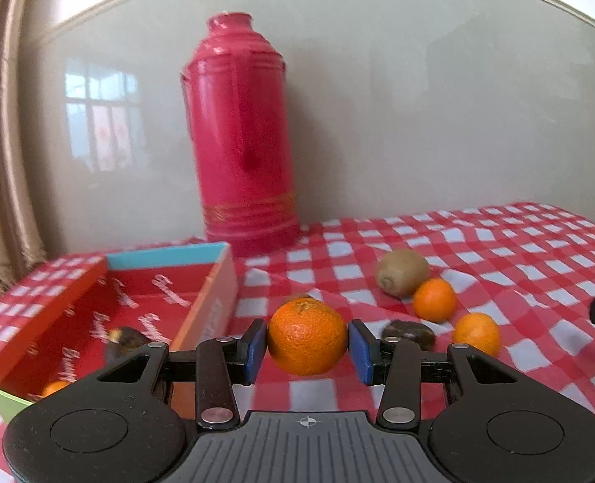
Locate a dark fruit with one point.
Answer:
(408, 334)

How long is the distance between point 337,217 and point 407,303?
31.0 cm

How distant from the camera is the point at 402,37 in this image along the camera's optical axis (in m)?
0.462

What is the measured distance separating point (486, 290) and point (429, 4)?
1.801 feet

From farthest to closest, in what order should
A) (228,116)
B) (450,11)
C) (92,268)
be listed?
(450,11) → (228,116) → (92,268)

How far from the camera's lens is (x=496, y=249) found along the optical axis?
0.359 metres

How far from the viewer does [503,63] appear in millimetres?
464

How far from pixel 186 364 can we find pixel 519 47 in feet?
2.586

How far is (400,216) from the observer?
0.541 m

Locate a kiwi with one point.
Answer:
(402, 271)

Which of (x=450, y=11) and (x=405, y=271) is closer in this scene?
(x=405, y=271)

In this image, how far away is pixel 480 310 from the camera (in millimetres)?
246

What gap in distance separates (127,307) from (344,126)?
1.462ft

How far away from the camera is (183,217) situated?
56.9cm

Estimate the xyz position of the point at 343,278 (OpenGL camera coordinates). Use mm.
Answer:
(51, -41, -345)

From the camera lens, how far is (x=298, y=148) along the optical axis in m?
0.531

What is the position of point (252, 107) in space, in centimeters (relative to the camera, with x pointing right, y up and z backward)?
(-5.5, 16.4, -35.1)

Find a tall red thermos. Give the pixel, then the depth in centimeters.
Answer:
(242, 139), 36.0 centimeters

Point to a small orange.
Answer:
(54,388)

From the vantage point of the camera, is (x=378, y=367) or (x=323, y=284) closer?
(x=378, y=367)

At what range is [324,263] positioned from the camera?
15.18 inches

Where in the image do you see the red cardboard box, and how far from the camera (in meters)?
(209, 293), 0.230 meters
